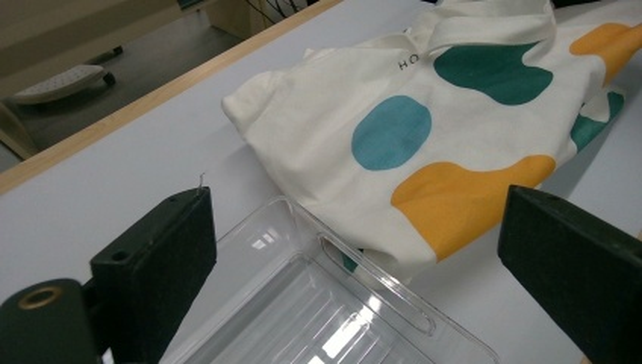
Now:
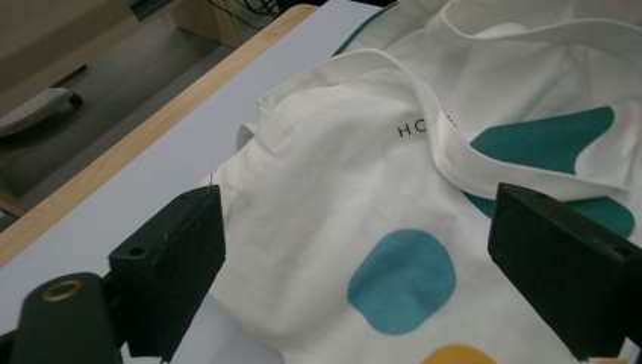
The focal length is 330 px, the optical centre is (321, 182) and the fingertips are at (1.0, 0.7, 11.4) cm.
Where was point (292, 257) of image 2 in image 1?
[316, 120]
